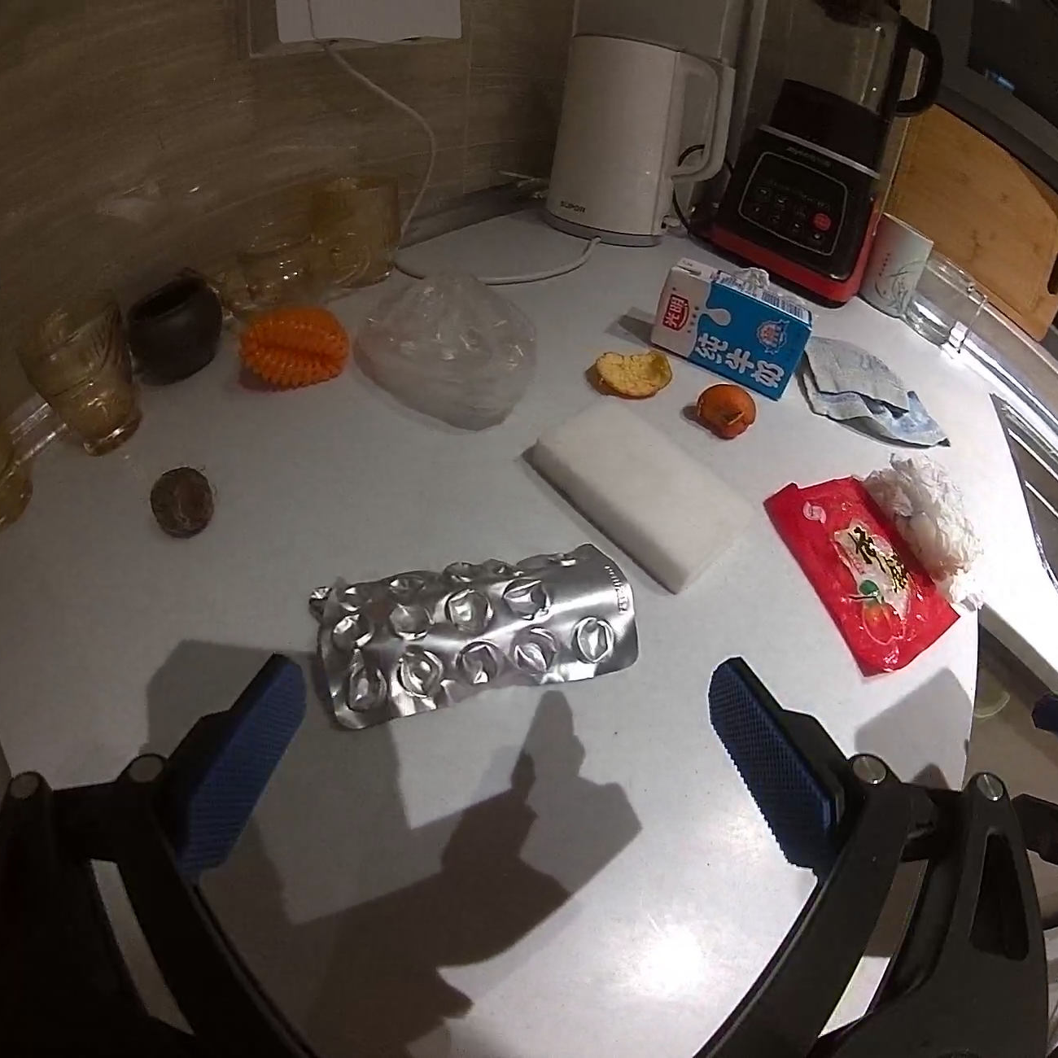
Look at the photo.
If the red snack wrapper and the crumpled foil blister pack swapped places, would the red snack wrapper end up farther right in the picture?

no

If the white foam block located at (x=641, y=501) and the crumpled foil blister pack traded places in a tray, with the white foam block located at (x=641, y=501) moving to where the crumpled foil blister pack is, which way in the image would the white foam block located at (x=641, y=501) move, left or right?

left

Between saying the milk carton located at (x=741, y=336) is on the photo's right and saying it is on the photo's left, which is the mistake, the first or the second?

the second

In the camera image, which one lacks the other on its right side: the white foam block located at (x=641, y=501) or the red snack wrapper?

the red snack wrapper

